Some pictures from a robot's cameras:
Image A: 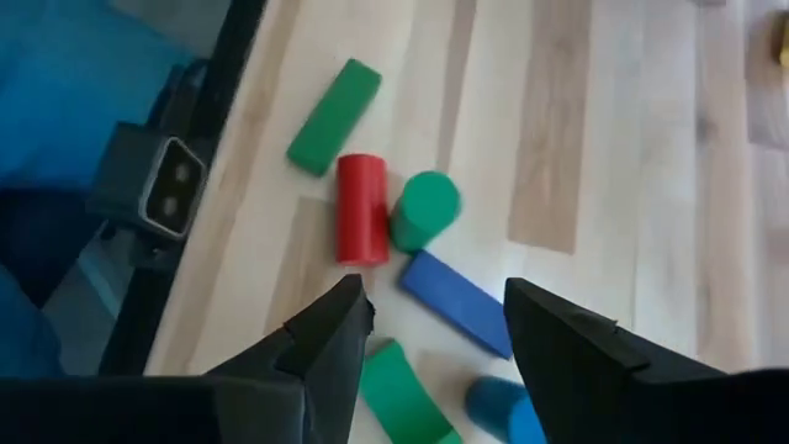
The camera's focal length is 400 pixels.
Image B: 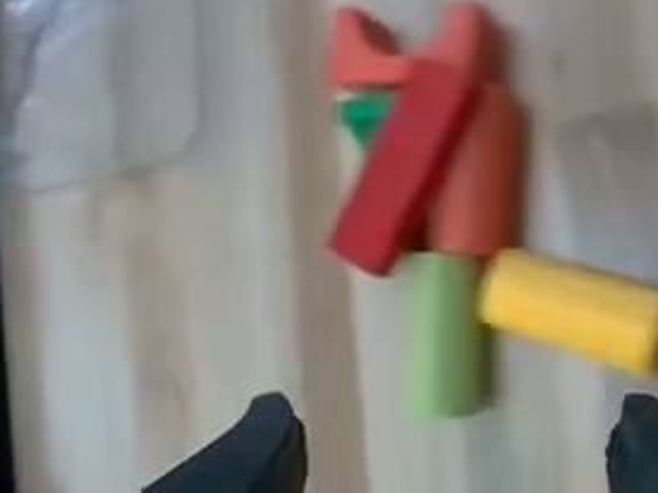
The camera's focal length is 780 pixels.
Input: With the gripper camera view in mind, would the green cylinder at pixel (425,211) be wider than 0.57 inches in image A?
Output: yep
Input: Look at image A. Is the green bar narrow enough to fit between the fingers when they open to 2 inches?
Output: yep
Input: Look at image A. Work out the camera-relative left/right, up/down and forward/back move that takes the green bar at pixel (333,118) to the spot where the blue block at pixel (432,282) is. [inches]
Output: right 2.3 inches / down 3.7 inches / back 0.6 inches
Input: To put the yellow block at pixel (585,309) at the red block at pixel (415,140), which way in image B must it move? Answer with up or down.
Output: up
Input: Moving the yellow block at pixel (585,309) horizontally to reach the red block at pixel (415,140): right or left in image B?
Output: left
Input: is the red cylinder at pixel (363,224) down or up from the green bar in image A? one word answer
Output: down
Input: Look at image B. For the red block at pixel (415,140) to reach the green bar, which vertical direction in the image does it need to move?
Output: down
